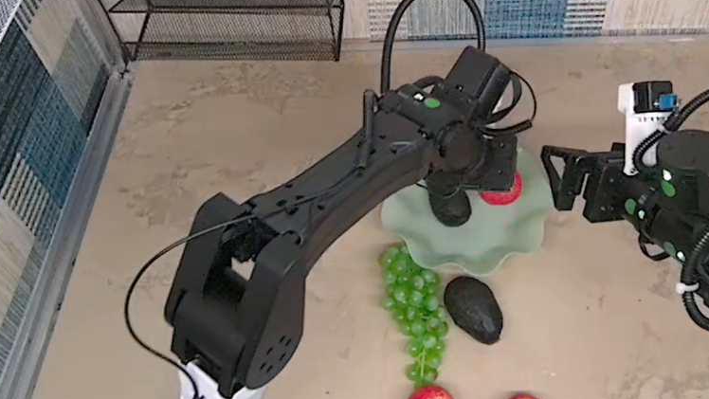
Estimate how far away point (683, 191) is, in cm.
60.2
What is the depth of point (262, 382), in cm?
55.3
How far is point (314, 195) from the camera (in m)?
0.566
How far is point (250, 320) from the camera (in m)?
0.518
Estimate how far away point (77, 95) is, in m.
1.148
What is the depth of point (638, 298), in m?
0.940
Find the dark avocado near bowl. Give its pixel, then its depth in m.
(471, 302), 0.885 m
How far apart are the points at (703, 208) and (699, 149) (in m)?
0.050
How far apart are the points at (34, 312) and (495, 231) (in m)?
0.649
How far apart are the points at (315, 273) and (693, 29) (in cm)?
77.6
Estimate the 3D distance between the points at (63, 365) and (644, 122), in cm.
76.2
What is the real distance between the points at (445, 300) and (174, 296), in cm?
42.3
